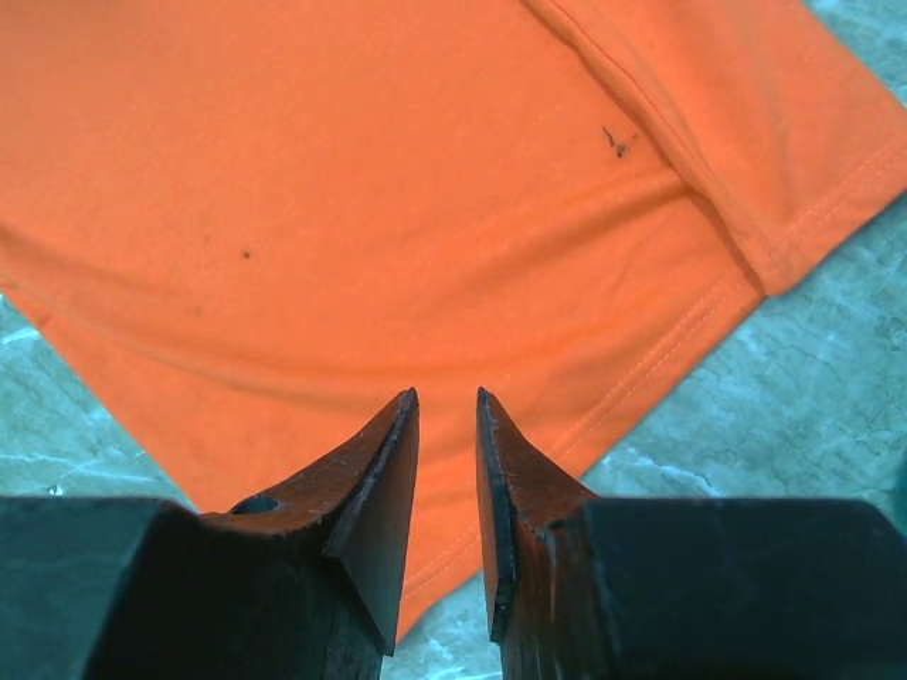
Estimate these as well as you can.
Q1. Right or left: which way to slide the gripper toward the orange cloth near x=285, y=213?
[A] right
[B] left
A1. B

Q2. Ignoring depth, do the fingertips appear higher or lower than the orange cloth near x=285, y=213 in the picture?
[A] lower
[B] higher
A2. A

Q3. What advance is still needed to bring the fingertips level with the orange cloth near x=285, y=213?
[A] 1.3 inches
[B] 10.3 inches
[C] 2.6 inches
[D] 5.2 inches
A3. D

